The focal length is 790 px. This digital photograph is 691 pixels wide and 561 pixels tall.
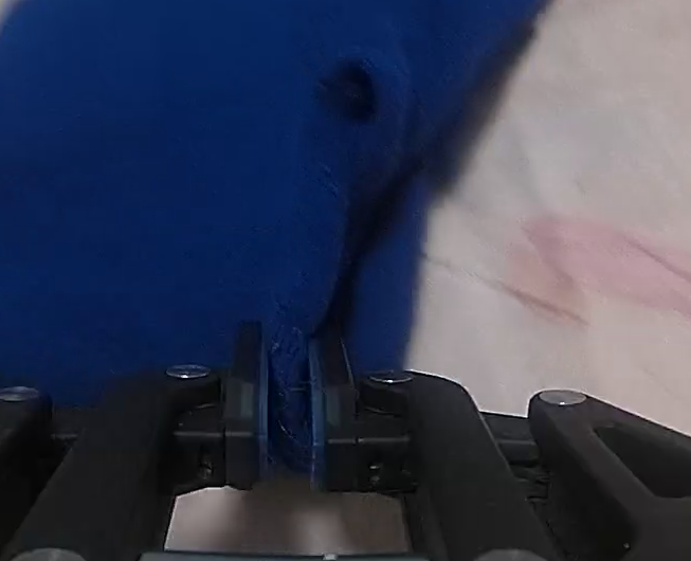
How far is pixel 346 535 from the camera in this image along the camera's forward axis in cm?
15.0

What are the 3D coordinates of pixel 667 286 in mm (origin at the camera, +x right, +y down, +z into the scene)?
(67, 3, 156)

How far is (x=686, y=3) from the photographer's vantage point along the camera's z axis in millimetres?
200

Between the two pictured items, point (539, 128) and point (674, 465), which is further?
point (539, 128)

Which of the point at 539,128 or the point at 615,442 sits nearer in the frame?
the point at 615,442

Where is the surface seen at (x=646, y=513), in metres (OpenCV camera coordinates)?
(0.028, 0.023, 0.069)

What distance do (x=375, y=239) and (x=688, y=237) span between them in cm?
7.1

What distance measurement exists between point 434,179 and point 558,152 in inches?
1.31

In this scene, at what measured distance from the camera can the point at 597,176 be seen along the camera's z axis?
0.594ft

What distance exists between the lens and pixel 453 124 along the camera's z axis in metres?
0.212

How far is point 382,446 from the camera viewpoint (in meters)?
0.097

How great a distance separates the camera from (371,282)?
0.556 ft

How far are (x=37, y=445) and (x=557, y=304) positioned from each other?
0.372 ft

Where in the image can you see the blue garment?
(185, 124)

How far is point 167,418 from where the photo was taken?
9.1 centimetres

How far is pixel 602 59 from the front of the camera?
20.3cm

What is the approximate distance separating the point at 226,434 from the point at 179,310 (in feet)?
0.240

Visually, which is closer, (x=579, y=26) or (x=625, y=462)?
(x=625, y=462)
